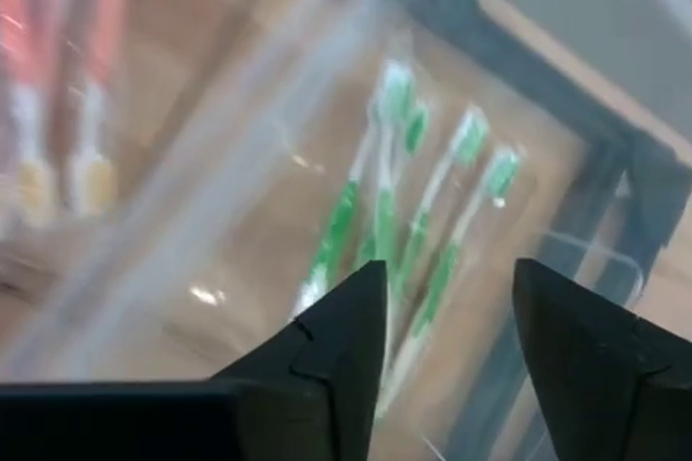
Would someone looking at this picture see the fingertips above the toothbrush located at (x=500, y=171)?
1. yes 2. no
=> 2
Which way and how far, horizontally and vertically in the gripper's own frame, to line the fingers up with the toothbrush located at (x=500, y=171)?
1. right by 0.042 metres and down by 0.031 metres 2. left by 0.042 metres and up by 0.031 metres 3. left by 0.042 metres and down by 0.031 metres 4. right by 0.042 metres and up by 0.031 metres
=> 1
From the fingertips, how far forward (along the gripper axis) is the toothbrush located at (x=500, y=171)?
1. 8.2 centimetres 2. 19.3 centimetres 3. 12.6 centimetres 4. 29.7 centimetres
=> 2
